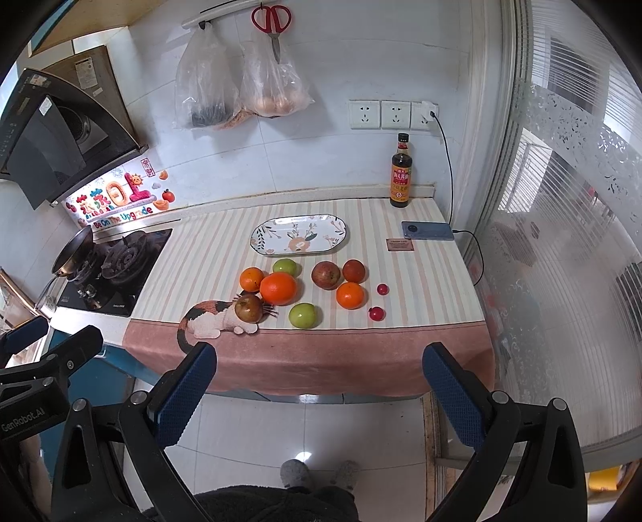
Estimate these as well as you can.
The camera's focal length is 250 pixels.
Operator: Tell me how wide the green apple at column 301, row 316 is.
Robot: about 5.9cm
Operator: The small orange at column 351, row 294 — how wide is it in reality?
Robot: about 6.2cm
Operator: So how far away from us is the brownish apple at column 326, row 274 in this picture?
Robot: about 56.4cm
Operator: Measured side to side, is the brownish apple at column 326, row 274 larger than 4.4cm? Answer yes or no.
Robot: yes
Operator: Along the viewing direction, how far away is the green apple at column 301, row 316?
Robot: about 51.0cm
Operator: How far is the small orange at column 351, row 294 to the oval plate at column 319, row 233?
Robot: about 25.2cm
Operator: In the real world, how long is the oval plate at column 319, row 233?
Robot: about 27.9cm
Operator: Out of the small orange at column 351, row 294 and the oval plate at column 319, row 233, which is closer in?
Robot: the small orange
